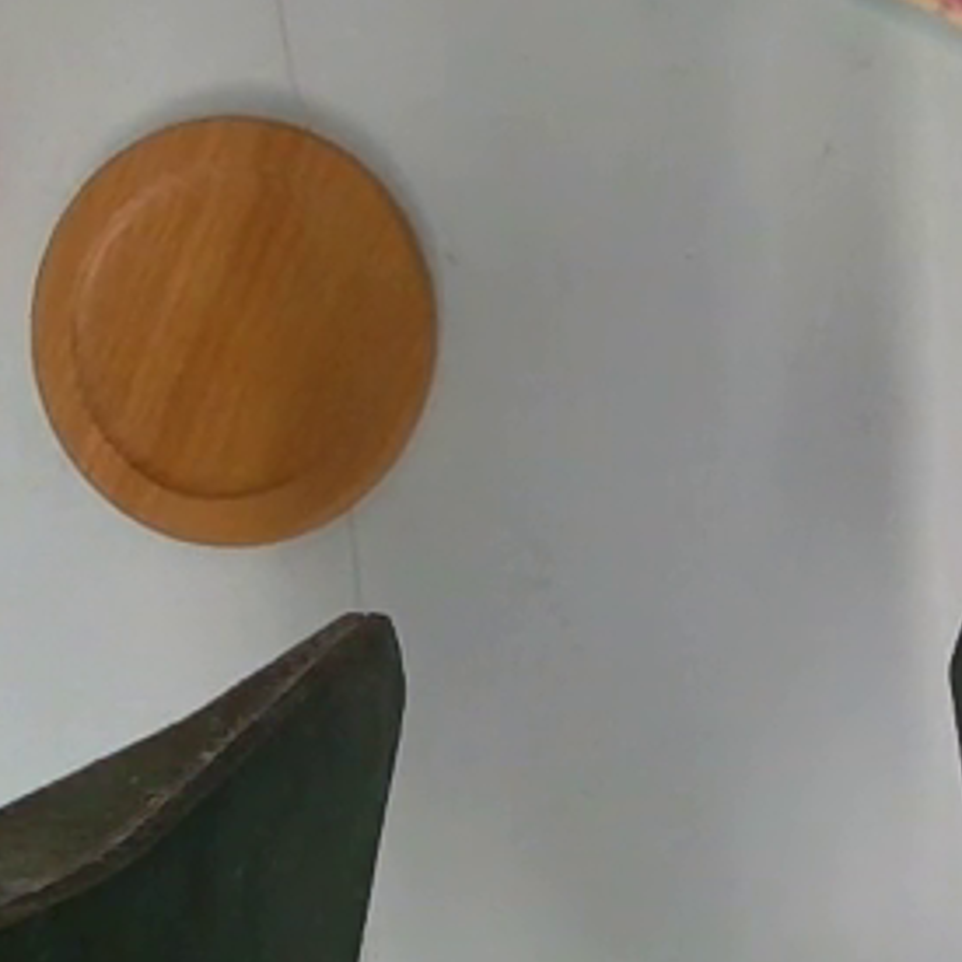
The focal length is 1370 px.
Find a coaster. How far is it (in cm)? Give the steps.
Pixel: (236, 295)
Edge pixels: (234, 120), (234, 543)
Size in the image = 543 − 120 = 423 px
Real size ≈ 8.8 cm
Distance from the camera = focal length × real size ÷ size in the image = 1370 × 8.8 ÷ 423 = 28.5 cm
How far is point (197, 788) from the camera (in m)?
0.10
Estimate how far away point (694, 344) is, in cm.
27.4
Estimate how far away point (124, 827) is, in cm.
8.8
